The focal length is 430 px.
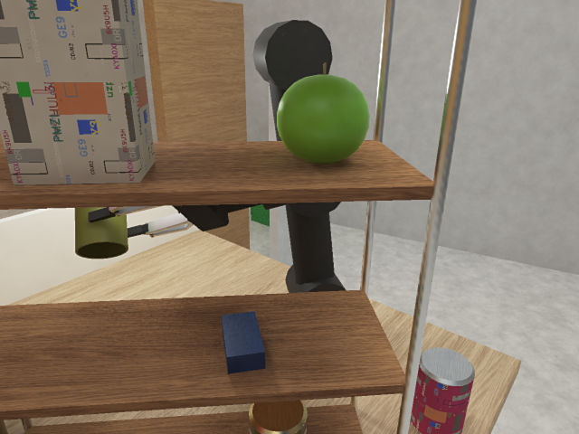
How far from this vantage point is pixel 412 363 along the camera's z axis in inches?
15.61

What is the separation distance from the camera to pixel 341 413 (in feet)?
2.064

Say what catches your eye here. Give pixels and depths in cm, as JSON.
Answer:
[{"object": "can", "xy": [441, 391], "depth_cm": 56.3}, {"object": "mug", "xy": [99, 233], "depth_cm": 60.9}, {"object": "block", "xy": [242, 343], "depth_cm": 43.4}]

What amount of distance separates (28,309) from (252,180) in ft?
1.200

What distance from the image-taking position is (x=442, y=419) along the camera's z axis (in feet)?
1.899

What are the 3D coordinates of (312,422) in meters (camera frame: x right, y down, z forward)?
(0.033, 0.296, 0.614)

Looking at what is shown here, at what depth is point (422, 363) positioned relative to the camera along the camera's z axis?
0.588 m

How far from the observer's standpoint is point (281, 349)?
1.501 feet

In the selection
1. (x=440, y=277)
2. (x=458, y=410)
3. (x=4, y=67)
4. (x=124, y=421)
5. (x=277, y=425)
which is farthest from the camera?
(x=440, y=277)

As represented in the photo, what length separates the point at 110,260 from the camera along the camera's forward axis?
1060mm

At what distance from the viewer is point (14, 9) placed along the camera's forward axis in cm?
28.1

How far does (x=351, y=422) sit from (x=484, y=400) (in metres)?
0.224

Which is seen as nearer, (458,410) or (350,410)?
(458,410)

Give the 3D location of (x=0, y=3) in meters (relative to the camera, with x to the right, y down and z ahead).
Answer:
(-0.189, -0.140, 0.279)

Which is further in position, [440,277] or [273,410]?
[440,277]

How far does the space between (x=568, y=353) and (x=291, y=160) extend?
191.0cm

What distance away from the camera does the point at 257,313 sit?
0.518 meters

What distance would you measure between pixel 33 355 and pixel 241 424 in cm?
29.9
